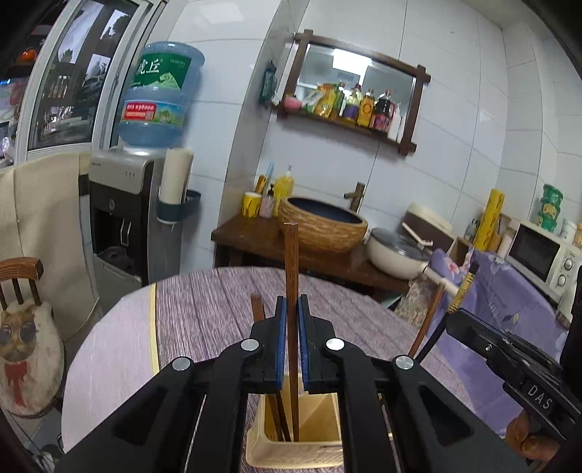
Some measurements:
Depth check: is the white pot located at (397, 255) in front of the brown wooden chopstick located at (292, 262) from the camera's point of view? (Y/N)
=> N
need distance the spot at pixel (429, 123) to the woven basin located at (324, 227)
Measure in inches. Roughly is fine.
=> 35 inches
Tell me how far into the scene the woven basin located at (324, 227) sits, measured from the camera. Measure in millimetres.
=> 761 millimetres
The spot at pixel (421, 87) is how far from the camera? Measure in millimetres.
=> 826 millimetres
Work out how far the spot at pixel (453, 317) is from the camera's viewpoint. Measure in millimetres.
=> 118 millimetres
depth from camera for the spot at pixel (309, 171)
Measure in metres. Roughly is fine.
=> 1.10 metres
